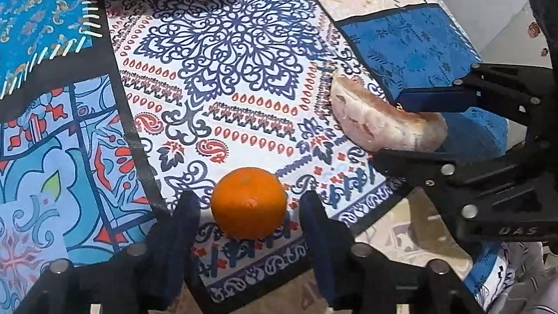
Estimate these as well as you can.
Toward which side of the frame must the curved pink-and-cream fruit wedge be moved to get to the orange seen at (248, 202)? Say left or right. Left
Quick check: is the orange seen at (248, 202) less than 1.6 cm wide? No
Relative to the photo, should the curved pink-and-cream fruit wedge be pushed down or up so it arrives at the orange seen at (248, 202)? Down
